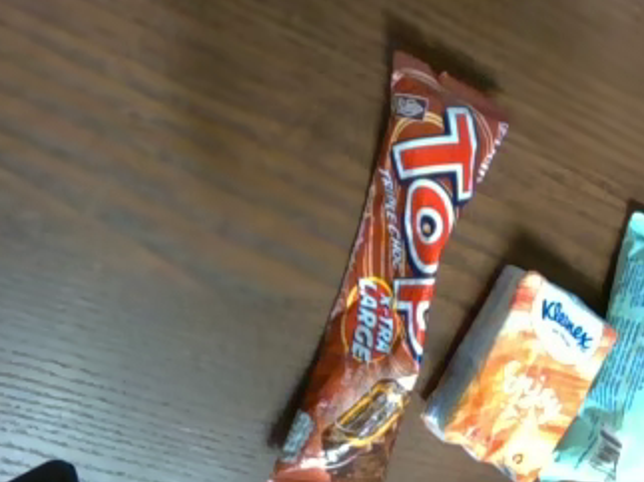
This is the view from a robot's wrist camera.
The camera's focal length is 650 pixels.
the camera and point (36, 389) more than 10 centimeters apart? Yes
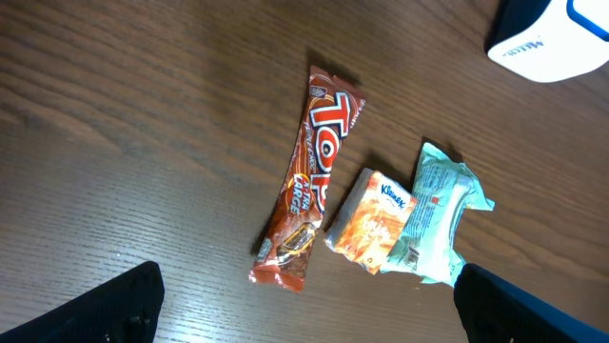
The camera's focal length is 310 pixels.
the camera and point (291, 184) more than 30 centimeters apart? No
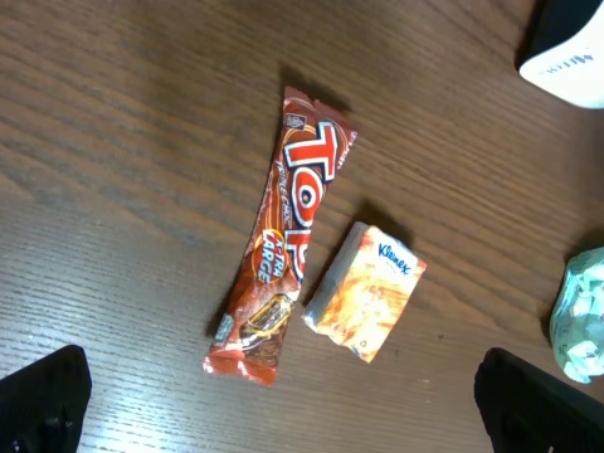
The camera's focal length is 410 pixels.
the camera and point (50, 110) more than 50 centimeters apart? No
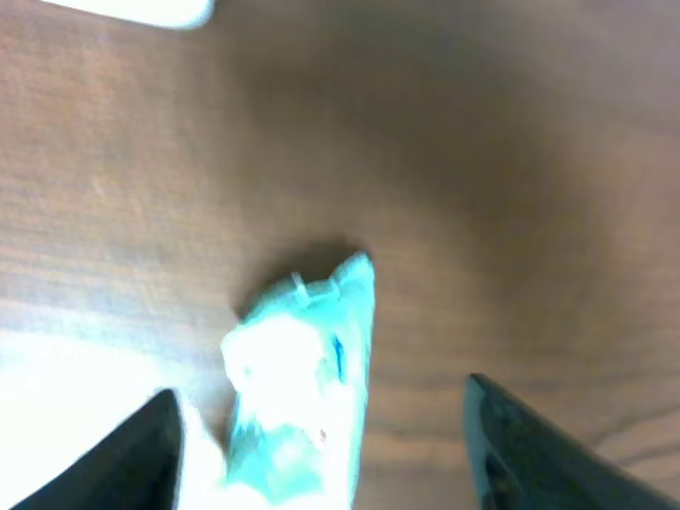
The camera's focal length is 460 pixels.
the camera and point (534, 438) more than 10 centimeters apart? No
